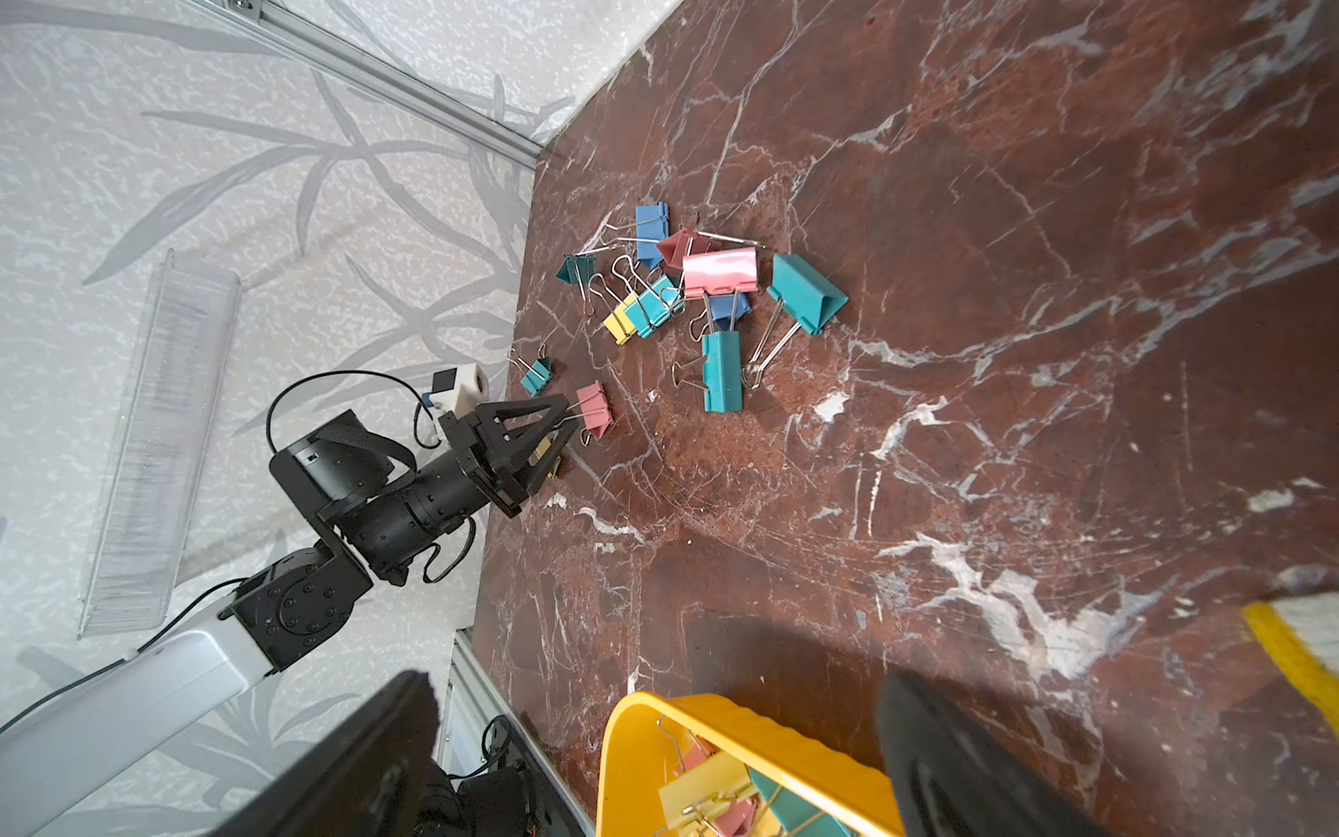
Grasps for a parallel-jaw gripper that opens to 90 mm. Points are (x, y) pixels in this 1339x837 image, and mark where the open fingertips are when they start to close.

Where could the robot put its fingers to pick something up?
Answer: [[699, 377], [753, 373]]

